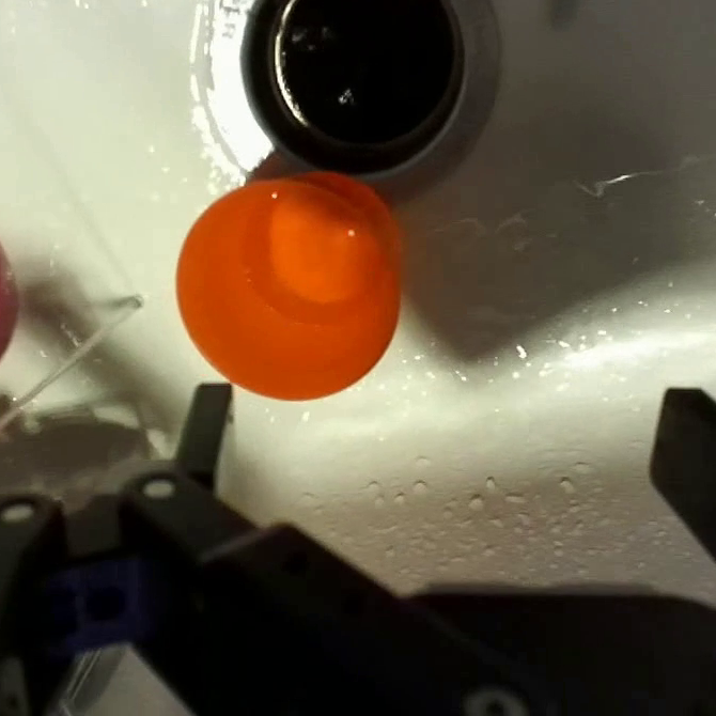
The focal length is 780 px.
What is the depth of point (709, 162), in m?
0.291
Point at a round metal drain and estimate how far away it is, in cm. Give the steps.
Location: (348, 83)
Endpoints: (208, 69), (498, 69)
Size in the image = 498 - 208 = 290 px
Physical size ≈ 11.5 cm
Distance = focal length * physical size / size in the image = 780 * 11.5 / 290 = 30.9 cm
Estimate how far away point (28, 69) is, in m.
0.335
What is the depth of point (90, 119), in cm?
34.0
